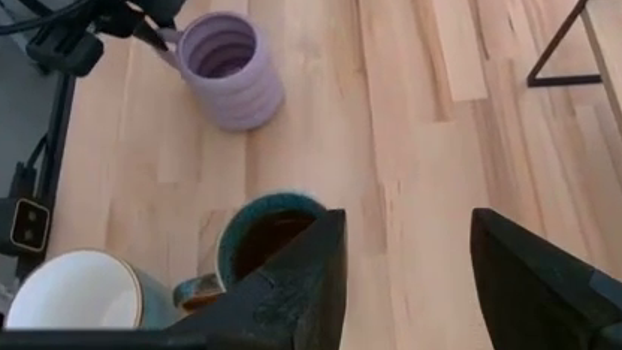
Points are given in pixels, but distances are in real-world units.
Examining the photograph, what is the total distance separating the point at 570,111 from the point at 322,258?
53.0cm

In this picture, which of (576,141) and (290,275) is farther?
(576,141)

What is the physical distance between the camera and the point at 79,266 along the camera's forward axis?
382mm

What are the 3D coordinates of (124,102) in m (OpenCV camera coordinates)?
(-0.207, -0.083, 0.569)

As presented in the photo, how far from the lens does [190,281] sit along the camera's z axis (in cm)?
38.7

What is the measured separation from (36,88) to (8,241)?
49.55 inches

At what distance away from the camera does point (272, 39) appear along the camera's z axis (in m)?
0.58

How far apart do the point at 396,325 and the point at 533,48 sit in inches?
14.10

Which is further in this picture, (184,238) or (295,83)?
(295,83)

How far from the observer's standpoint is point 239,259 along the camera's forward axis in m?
0.41

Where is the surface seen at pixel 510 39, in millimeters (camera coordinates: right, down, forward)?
(242, -164, 556)

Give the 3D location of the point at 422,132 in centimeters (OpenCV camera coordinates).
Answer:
(12.3, -4.7, 52.3)

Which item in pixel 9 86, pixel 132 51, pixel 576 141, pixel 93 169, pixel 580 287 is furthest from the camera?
pixel 9 86

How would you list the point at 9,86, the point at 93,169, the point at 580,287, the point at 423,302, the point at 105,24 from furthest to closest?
the point at 9,86 > the point at 93,169 > the point at 423,302 > the point at 105,24 > the point at 580,287

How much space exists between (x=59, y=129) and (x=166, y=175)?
0.452 ft

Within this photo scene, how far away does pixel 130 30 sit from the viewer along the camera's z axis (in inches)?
16.56

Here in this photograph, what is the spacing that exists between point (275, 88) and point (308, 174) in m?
0.10

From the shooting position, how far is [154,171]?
535 mm

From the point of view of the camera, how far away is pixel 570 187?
0.48 meters

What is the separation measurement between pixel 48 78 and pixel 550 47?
151.4 cm

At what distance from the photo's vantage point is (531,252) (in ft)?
0.26

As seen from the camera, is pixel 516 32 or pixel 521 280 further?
pixel 516 32

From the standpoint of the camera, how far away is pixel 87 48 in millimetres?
388
